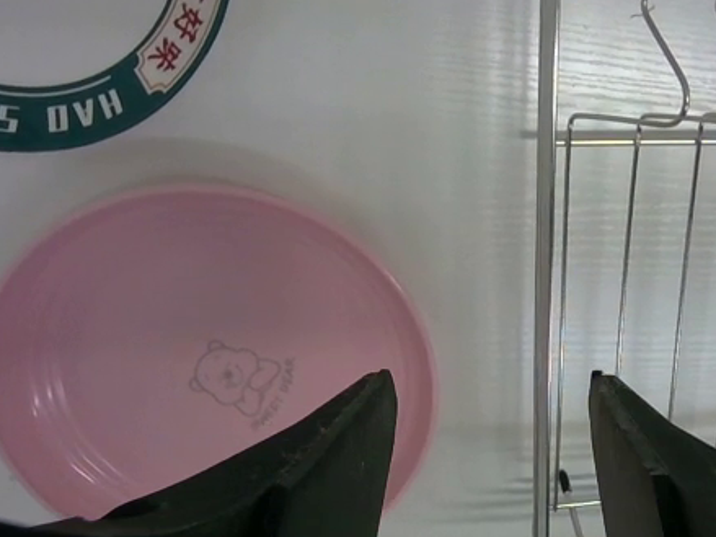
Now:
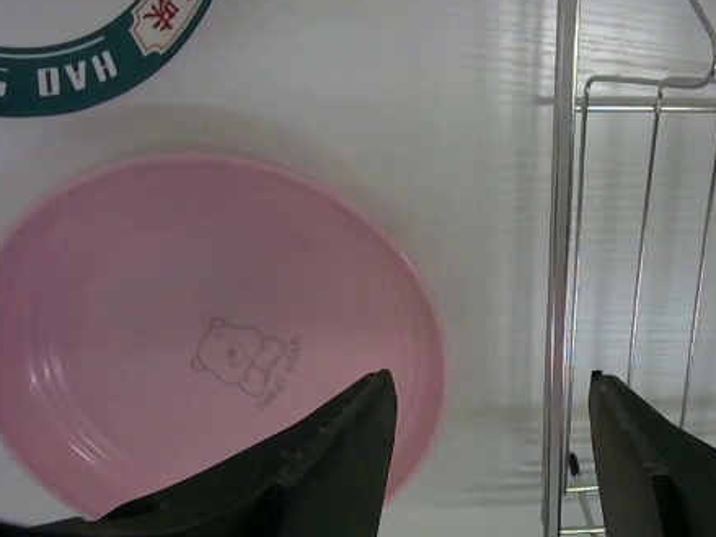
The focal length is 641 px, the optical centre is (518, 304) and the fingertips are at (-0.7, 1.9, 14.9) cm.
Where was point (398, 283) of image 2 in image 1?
[389, 305]
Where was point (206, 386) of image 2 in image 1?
[203, 406]
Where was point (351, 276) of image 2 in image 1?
[343, 299]
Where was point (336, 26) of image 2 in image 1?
[329, 65]
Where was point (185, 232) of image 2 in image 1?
[184, 259]
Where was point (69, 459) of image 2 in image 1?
[70, 479]
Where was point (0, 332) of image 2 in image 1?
[5, 355]
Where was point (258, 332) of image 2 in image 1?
[254, 353]
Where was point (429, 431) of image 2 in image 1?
[420, 448]
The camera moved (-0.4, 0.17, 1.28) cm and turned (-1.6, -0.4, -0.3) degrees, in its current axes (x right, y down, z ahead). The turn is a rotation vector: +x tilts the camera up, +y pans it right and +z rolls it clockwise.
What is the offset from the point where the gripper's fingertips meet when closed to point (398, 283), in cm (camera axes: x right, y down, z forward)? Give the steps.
Match in image 1: (389, 305)
Lens distortion: small
Corrected for the turn = (389, 305) rotated by (1.6, 0.4, 0.3) degrees = (394, 286)
Disparity in x = 394 - 398 = -4 px, too small to triangulate
Depth by eye ≈ 29.7 cm
Right of the camera = (x - centre x) × depth / focal length = (398 - 518) × 29.7 / 641 = -5.6 cm
Down from the camera = (y - centre y) × depth / focal length = (283 - 304) × 29.7 / 641 = -1.0 cm
From the fingertips = (right, down, depth) - fingertips = (-5.6, -1.0, 29.7) - (-0.7, 1.9, 14.9) = (-4.9, -2.9, 14.8) cm
Between the fingers? no
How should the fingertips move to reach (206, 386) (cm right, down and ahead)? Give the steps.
Match in image 1: (203, 406)
Lens distortion: small
Corrected for the turn = (203, 406) rotated by (1.6, 0.4, 0.3) degrees = (209, 386)
Disparity in x = 209 - 206 = 3 px, too small to triangulate
Depth by eye ≈ 30.4 cm
Right of the camera = (x - centre x) × depth / focal length = (206 - 518) × 30.4 / 641 = -14.8 cm
Down from the camera = (y - centre y) × depth / focal length = (386 - 304) × 30.4 / 641 = 3.9 cm
From the fingertips = (right, down, depth) - fingertips = (-14.8, 3.9, 30.4) - (-0.7, 1.9, 14.9) = (-14.1, 2.0, 15.5) cm
Between the fingers? no
